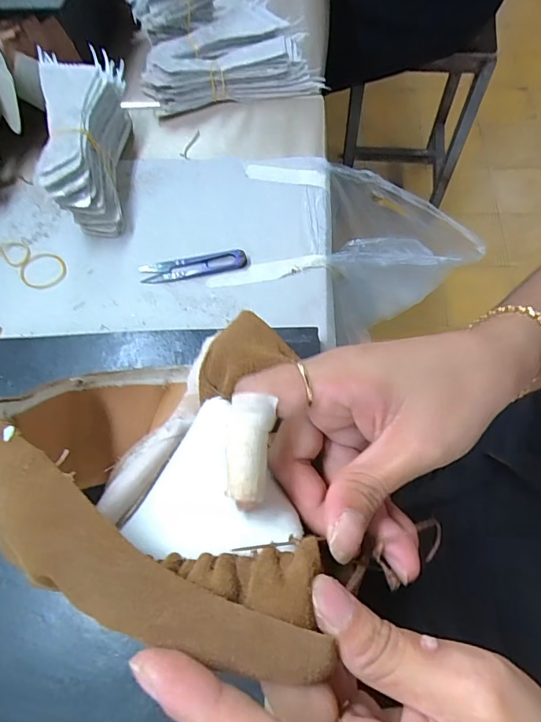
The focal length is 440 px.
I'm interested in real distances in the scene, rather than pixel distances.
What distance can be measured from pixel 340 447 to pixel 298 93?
0.479 metres

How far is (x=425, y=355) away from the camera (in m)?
0.180

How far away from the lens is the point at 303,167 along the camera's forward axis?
1.523 ft

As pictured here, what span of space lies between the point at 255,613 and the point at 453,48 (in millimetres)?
1109

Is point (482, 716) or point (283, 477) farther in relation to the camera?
point (283, 477)

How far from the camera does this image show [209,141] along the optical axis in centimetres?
49.8

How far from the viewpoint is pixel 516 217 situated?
1320 mm

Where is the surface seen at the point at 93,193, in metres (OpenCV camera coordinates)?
(-0.163, -0.155, 0.408)

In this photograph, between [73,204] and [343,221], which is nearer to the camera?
[73,204]

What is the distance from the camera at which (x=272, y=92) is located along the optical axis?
1.694ft

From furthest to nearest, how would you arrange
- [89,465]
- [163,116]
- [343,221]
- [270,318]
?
[343,221] > [163,116] > [270,318] > [89,465]

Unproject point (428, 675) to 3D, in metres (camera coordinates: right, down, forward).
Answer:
(0.047, 0.094, 0.132)

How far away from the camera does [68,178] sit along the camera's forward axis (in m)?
0.398

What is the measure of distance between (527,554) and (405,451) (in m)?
0.229

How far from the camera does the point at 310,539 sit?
15.9cm

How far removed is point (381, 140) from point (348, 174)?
48.55 inches

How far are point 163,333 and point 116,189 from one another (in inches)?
7.99

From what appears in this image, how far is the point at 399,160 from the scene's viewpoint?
4.336ft

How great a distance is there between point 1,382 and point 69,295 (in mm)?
104

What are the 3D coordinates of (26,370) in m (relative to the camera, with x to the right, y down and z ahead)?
(-0.203, 0.008, 0.366)

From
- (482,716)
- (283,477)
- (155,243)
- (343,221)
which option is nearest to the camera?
(482,716)

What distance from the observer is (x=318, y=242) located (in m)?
0.429

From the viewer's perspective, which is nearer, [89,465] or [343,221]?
[89,465]
